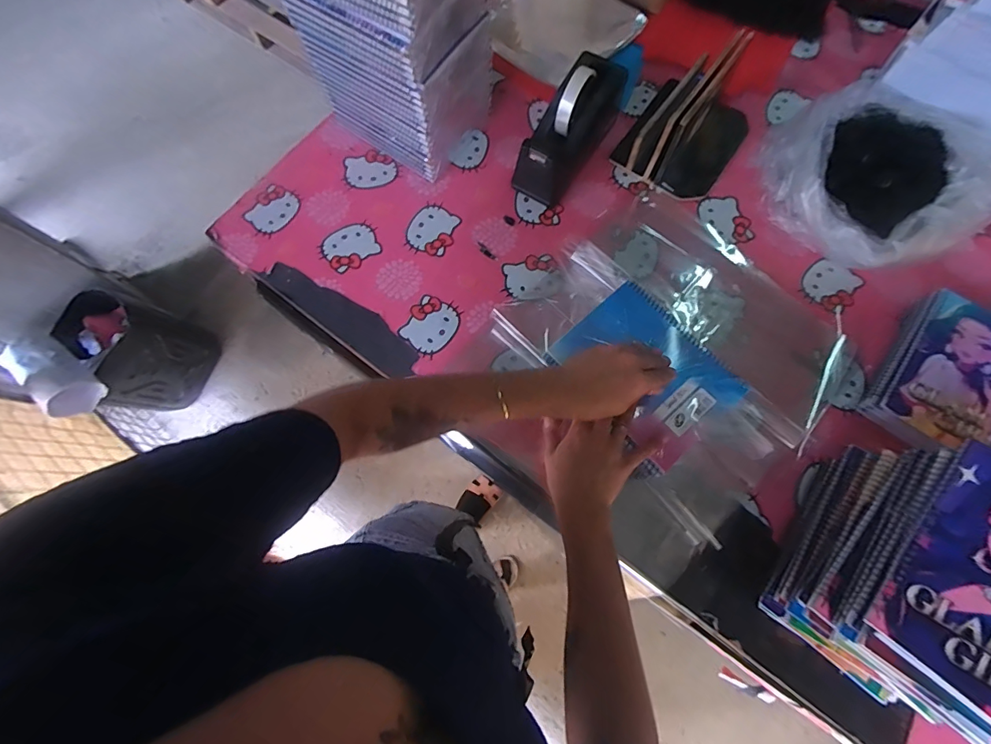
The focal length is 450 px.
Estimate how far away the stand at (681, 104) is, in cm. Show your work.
Edge pixels: (755, 33), (642, 180)
Physical size ≈ 26.8 cm
Size in the image = √((755 - 642)² + (180 - 33)²) = 185 px
Depth = focal length × physical size / size in the image = 450 × 26.8 / 185 = 65.2 cm
